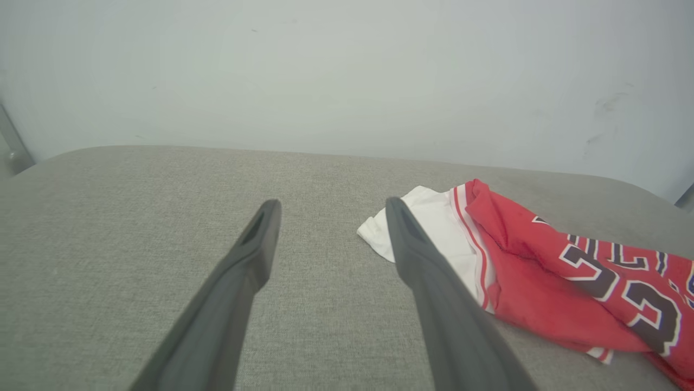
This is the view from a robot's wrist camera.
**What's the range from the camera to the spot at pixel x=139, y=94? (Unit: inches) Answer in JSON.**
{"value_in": 21.1}

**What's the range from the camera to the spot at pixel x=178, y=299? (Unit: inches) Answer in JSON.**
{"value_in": 7.8}

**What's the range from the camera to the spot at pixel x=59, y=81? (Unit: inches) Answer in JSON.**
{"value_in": 19.9}

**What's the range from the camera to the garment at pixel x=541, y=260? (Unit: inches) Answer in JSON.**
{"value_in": 8.8}

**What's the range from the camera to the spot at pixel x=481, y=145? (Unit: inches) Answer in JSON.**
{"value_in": 26.0}

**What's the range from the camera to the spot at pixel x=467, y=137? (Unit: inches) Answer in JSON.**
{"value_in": 25.4}

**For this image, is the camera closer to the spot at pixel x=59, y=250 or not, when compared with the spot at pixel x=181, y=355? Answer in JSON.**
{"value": false}

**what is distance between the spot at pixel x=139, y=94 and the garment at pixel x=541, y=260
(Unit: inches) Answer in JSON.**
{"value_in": 28.2}

